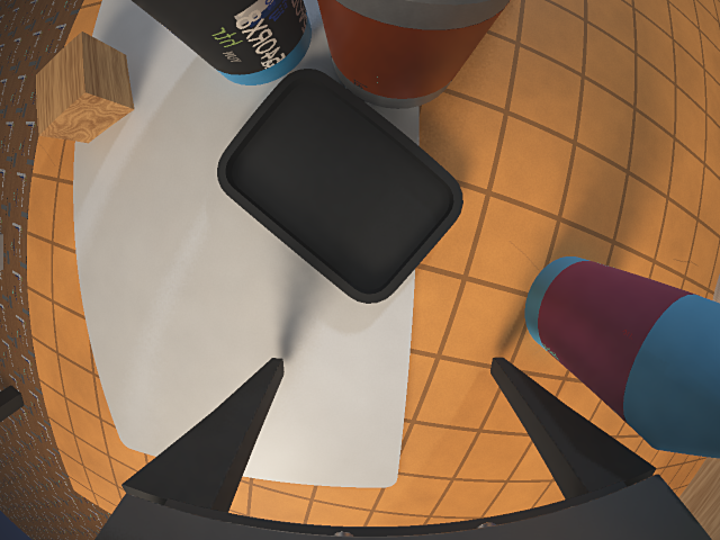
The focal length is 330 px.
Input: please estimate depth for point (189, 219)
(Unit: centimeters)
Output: 14.9
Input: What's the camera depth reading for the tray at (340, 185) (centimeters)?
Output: 14.2
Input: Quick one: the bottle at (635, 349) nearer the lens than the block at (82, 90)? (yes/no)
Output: yes
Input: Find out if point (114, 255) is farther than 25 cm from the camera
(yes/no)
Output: no
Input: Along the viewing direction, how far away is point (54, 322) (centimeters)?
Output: 16.6
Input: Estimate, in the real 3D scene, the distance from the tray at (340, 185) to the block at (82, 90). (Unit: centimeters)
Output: 13.4
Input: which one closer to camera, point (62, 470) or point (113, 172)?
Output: point (113, 172)
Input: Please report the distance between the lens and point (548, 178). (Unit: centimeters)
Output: 14.4
